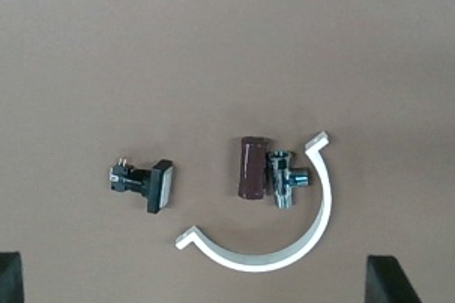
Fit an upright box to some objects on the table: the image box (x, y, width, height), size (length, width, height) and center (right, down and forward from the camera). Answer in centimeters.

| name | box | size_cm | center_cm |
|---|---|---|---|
| dark brown cylinder | [239, 136, 31, 64] | [6.2, 2.7, 2.5] | [2.9, 1.4, 62.0] |
| white curved plastic part | [176, 132, 156, 141] | [19.6, 9.6, 2.1] | [5.0, 7.2, 63.9] |

